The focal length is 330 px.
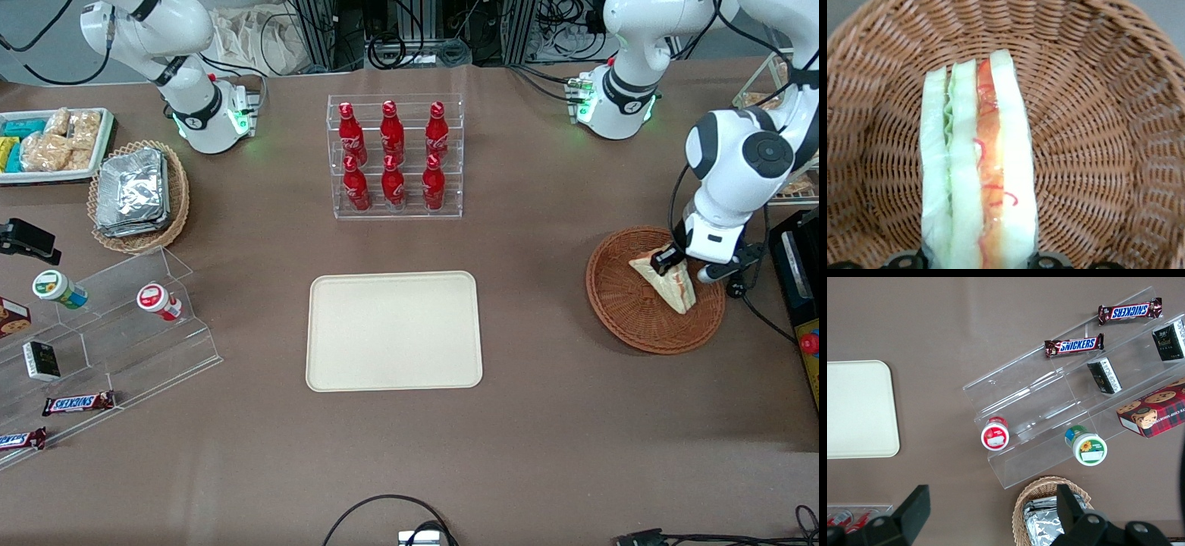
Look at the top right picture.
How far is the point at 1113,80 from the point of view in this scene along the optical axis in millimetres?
251

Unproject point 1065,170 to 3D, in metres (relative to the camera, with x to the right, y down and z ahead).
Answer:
(0.047, 0.028, 0.259)

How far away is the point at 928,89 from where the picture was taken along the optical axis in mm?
168

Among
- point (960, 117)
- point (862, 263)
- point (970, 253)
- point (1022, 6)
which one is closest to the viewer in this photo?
point (970, 253)

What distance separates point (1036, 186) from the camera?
264mm

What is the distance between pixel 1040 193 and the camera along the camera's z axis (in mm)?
263

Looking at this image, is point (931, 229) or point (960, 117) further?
point (960, 117)

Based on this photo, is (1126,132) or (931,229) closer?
(931,229)

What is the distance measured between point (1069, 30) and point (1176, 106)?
91mm

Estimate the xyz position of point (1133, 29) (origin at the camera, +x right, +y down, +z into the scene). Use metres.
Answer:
(0.081, -0.067, 0.209)

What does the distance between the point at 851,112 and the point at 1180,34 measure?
26.9 centimetres

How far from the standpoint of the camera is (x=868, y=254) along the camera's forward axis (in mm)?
256

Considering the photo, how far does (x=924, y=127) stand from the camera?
0.510ft

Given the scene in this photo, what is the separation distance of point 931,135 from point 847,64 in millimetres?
115

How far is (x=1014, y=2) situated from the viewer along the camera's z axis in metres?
0.228

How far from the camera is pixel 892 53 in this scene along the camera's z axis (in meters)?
0.243

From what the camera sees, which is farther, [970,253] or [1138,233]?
[1138,233]

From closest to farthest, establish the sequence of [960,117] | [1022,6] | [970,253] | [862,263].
[970,253]
[960,117]
[1022,6]
[862,263]

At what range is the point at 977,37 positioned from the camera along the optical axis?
254 mm

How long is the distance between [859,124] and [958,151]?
0.147 m

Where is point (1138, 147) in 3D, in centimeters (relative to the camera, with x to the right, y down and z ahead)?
(10.4, 1.0, 25.7)

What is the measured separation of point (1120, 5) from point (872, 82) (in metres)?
0.185
